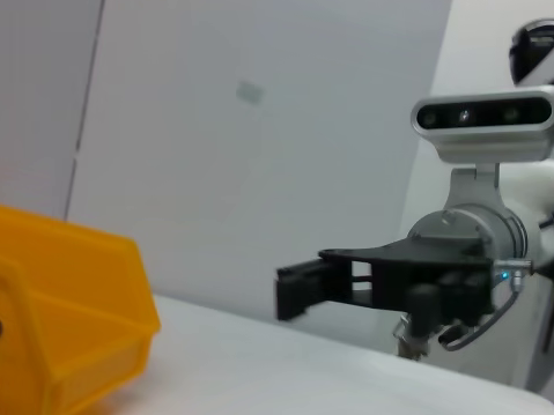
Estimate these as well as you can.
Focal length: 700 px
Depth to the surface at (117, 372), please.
19.3 inches.
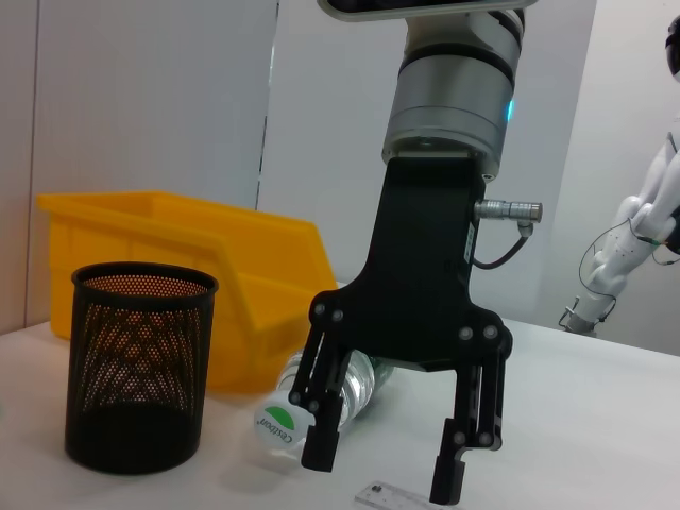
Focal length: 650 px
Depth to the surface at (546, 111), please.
31.0 inches.
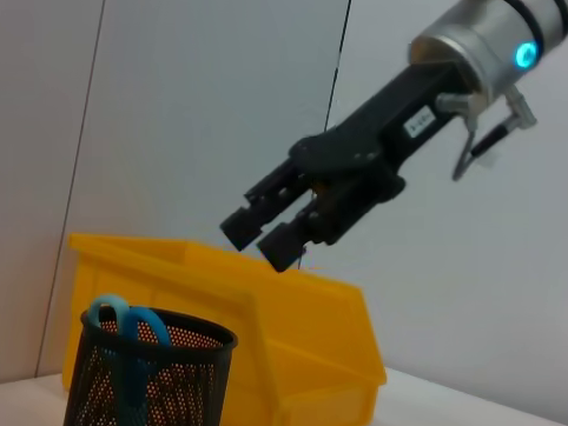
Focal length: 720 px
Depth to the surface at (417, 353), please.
33.9 inches.
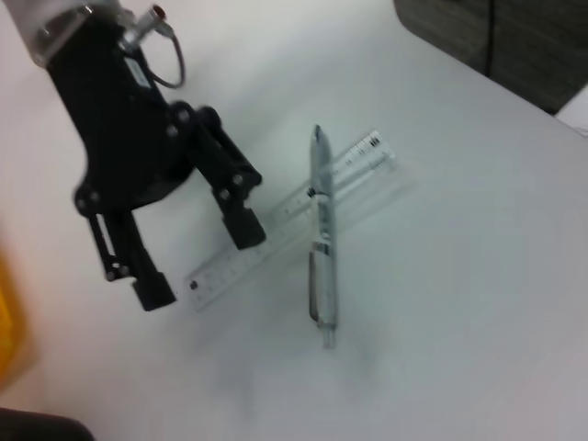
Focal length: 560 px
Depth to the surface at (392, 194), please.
13.6 inches.
